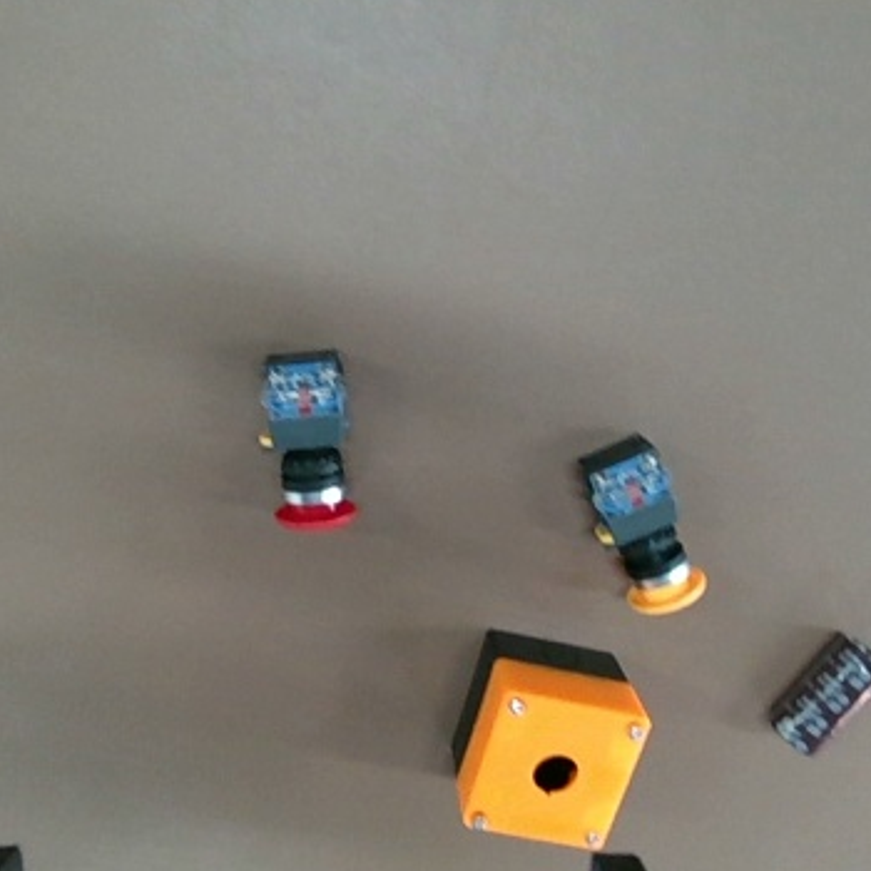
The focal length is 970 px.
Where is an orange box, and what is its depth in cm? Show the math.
Pixel: (556, 742)
Endpoints: (530, 838), (569, 645)
Size in the image = √((569 - 530)² + (838 - 645)²) = 197 px
Physical size ≈ 9.7 cm
Distance from the camera = focal length · physical size / size in the image = 970 · 9.7 / 197 = 47.8 cm
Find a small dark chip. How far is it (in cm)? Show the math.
Pixel: (824, 695)
Endpoints: (781, 735), (869, 647)
Size in the image = √((869 - 781)² + (735 - 647)²) = 124 px
Physical size ≈ 6.4 cm
Distance from the camera = focal length · physical size / size in the image = 970 · 6.4 / 124 = 50.1 cm
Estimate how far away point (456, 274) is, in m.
0.431
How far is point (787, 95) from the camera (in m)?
0.407
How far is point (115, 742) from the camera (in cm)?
51.7
